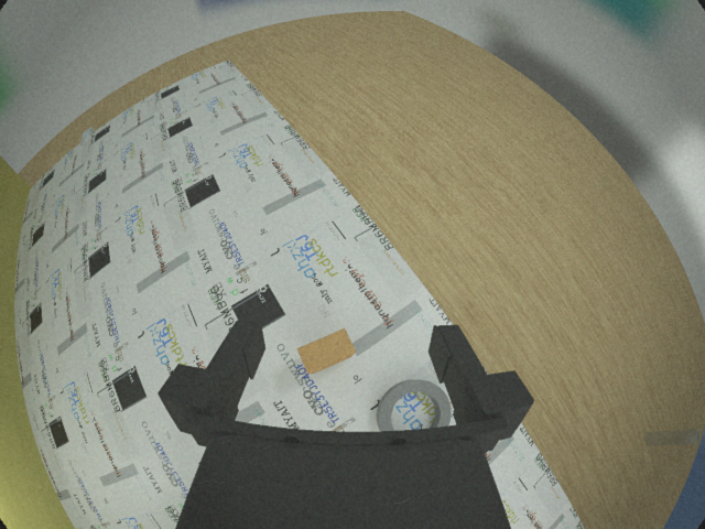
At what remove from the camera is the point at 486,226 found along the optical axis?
1575 mm

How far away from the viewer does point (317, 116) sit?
1886mm

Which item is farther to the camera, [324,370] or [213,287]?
[213,287]

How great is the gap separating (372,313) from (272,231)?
22.9cm

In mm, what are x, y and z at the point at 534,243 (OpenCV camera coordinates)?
(1255, -148, 1565)

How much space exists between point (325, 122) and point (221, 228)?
67.45 inches

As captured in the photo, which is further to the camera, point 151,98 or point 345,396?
point 151,98

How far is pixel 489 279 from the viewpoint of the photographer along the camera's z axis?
1427 mm

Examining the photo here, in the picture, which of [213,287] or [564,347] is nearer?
[213,287]

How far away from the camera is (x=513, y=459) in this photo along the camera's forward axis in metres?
0.331

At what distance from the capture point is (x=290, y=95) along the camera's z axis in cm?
200.4

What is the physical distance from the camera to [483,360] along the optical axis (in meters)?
1.236

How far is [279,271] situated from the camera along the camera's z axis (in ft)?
1.456

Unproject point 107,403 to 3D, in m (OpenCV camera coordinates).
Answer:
(-0.460, 0.262, 0.309)

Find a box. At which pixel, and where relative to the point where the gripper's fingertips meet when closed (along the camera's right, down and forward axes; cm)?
(326, 352), offset (-2.8, 6.4, 16.7)

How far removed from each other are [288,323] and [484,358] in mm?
1215

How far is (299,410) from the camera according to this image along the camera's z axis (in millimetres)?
358

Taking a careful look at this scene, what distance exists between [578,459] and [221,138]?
2412 millimetres
